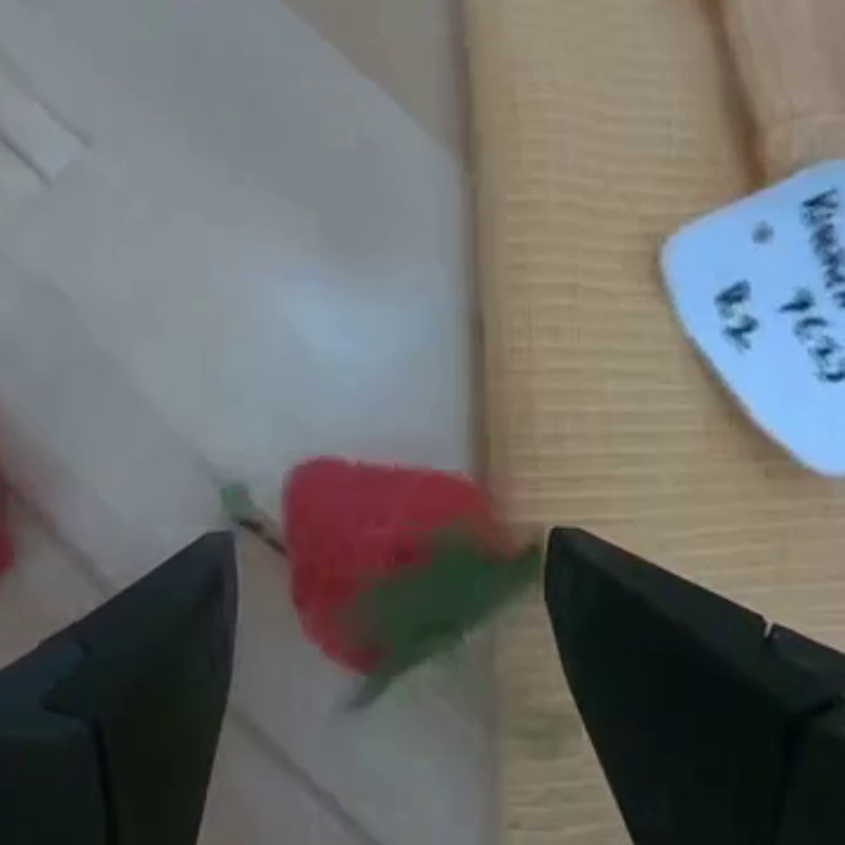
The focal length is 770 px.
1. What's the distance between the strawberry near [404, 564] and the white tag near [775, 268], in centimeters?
8 cm
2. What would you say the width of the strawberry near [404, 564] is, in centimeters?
4 cm
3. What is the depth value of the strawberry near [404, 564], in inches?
5 in
